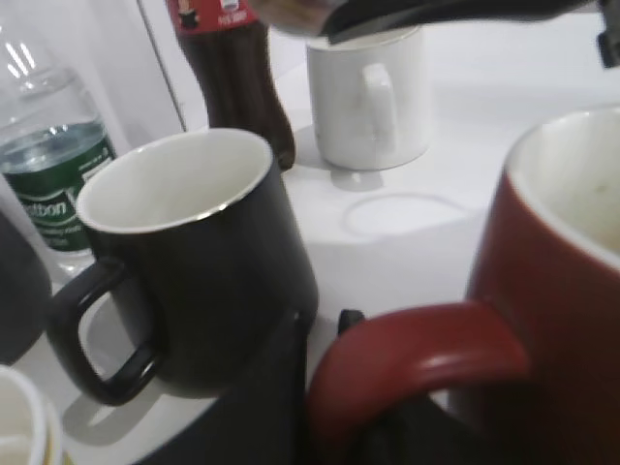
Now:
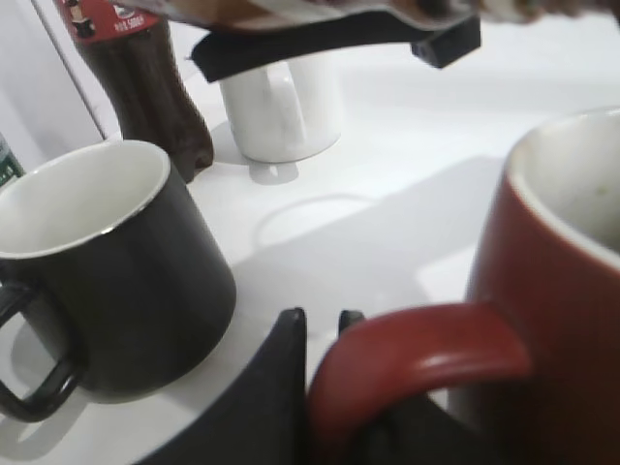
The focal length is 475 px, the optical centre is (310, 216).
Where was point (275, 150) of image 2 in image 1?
[361, 157]
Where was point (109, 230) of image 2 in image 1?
[206, 215]
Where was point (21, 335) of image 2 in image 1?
[98, 319]
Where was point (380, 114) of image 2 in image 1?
[472, 129]
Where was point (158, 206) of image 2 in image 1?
[254, 197]
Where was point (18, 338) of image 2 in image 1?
[94, 321]
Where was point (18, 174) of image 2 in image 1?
[113, 156]
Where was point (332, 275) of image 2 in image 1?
[421, 291]
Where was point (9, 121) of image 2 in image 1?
[103, 109]
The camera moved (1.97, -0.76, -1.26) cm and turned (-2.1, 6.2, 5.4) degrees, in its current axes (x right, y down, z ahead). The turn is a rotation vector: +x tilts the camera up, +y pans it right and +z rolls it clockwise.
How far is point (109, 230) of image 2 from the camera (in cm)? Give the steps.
Match in image 1: (206, 215)
Lens distortion: small
Corrected for the turn = (206, 215) rotated by (2.1, -6.2, -5.4) degrees = (150, 210)
Disparity in x = 150 − 109 = 41 px
Pixels from centre = 150 − 310 = -160 px
Depth = (focal length × move right − pixels from centre × move ahead) / disparity = (475 × 1.97 − (-160) × (-1.26)) / 41 = (935.75 − 201.6) / 41 = 734.15 / 41 = 17.9 cm
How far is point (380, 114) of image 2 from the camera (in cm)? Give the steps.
Match in image 1: (472, 129)
Lens distortion: small
Corrected for the turn = (472, 129) rotated by (2.1, -6.2, -5.4) degrees = (408, 102)
Disparity in x = 408 − 380 = 28 px
Pixels from centre = 408 − 310 = 98 px
Depth = (focal length × move right − pixels from centre × move ahead) / disparity = (475 × 1.97 − 98 × (-1.26)) / 28 = (935.75 − (-123.48)) / 28 = 1059.23 / 28 = 37.8 cm
